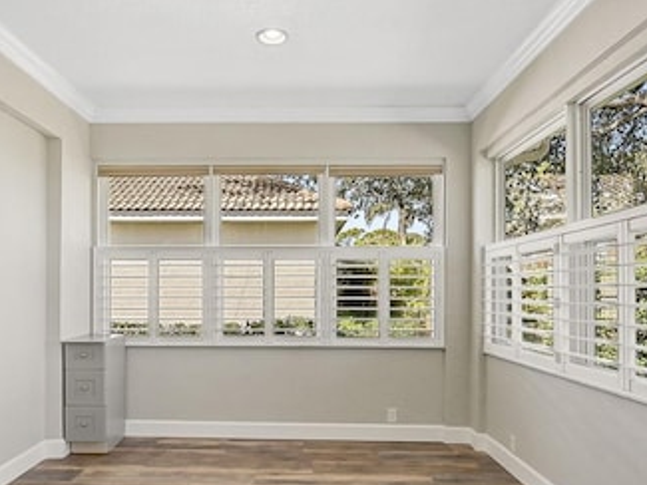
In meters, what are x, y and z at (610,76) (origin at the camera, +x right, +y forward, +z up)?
(1.33, 3.21, 0.77)

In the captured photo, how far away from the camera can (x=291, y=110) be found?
5.08 meters

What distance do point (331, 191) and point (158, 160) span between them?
138 centimetres

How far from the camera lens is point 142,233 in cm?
520

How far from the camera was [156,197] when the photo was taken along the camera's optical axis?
522 centimetres

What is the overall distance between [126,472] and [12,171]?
2.04 meters

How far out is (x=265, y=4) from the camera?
329 centimetres

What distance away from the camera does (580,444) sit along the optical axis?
10.7ft

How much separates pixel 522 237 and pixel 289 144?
1946mm

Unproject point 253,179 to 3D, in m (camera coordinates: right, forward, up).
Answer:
(-0.57, 5.26, 0.49)

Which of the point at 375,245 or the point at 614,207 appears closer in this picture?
the point at 614,207

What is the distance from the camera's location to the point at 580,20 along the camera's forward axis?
3277 millimetres

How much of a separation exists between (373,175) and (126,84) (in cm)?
198

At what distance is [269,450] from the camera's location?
465cm

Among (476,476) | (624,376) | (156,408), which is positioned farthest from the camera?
(156,408)

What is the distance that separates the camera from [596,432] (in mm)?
3096

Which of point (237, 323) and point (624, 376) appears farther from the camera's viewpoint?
point (237, 323)

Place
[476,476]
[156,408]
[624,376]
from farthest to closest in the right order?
[156,408], [476,476], [624,376]

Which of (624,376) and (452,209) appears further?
(452,209)

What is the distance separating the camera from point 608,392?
2.98 meters

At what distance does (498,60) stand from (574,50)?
2.72 feet

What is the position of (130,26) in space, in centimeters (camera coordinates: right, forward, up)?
(-104, 352, 114)

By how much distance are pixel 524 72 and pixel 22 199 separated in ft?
10.6
